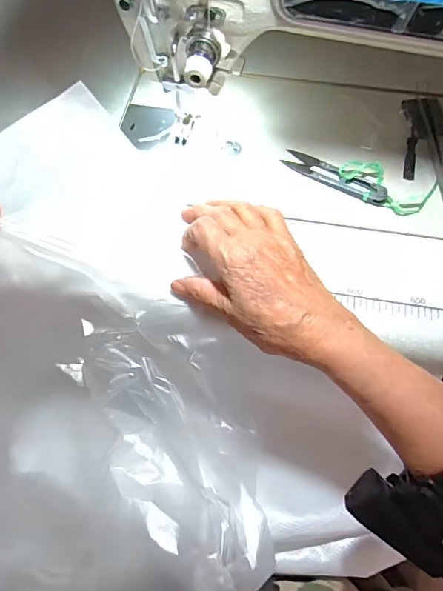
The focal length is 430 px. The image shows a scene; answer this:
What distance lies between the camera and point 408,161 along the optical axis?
393 mm

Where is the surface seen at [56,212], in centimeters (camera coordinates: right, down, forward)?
(-15.5, -7.8, 40.3)

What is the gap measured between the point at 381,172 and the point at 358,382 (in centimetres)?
20.2

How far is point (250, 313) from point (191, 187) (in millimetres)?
168

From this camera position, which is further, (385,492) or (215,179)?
(215,179)

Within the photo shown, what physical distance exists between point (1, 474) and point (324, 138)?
1.418ft

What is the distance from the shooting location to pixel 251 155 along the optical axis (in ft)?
1.350

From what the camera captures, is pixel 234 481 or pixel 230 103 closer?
pixel 234 481

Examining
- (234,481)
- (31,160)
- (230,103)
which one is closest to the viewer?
(234,481)

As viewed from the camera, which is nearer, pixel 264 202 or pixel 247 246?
pixel 247 246

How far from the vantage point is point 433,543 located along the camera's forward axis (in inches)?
10.84

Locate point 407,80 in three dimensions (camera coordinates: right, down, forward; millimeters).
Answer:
(190, -220, 439)

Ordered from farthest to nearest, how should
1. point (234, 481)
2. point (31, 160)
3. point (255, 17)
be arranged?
point (31, 160) → point (234, 481) → point (255, 17)

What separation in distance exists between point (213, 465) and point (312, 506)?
115mm

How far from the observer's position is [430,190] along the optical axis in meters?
0.386

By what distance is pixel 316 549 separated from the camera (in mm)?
361

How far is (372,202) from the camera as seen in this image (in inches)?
14.89

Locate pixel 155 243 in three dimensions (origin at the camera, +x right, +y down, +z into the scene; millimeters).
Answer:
(-64, -51, 416)

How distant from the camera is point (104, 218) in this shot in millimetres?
414

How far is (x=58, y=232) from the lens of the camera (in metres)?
0.404

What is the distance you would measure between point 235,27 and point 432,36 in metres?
0.122

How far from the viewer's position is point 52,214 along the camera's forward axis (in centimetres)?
40.2

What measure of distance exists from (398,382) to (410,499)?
7.5 centimetres
